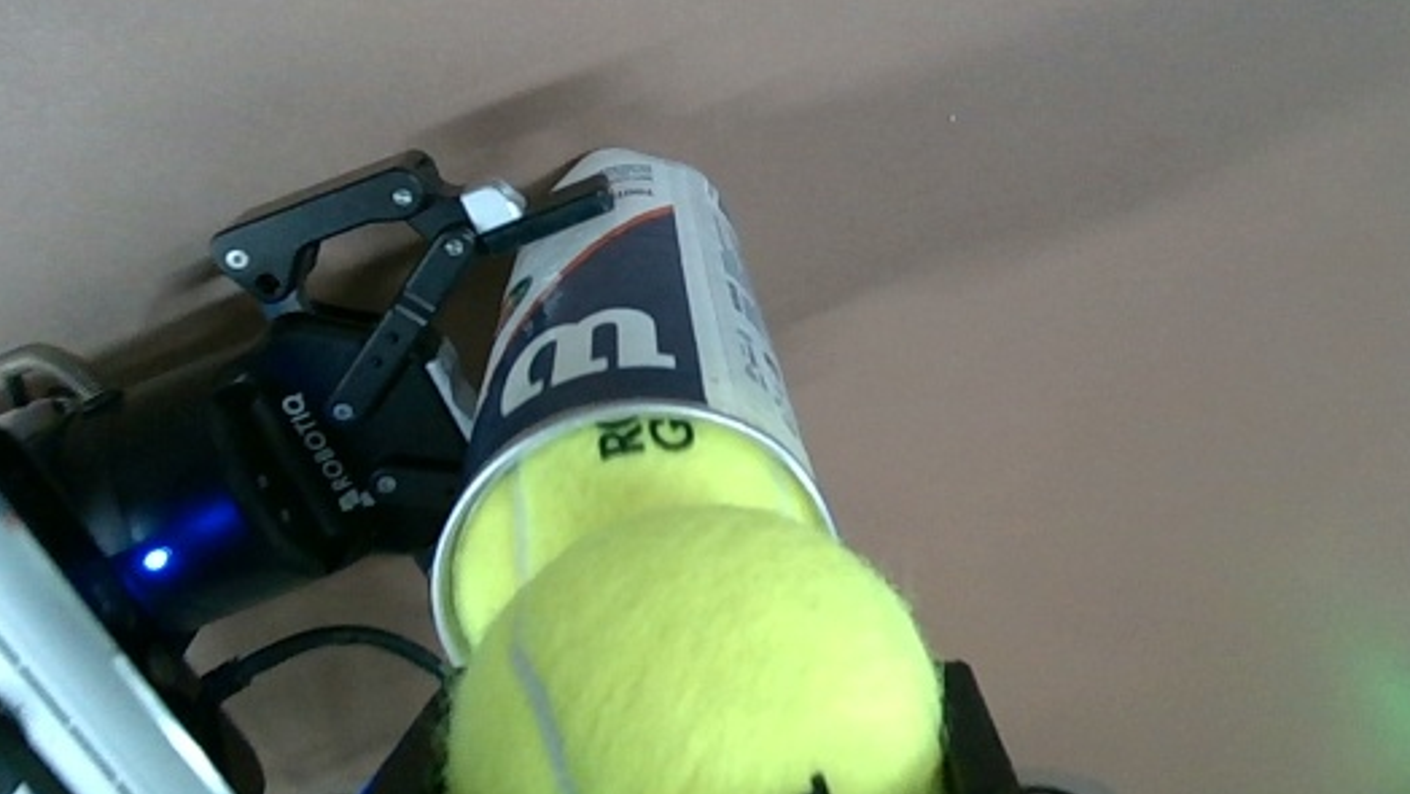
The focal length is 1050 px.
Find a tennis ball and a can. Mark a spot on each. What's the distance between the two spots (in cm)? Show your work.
Tennis ball: pixel (698, 757), depth ≈ 11.2 cm
Can: pixel (631, 313), depth ≈ 23.6 cm
Gap across the image ≈ 5.5 cm
Depth gap = 23.6 - 11.2 = 12.4 cm
Straight-line distance = sqrt(gap across the image^2 + depth gap^2) = sqrt(5.5^2 + 12.4^2) = 13.6 cm
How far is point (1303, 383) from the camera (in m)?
0.446
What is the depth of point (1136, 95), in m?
0.383
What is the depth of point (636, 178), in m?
0.331
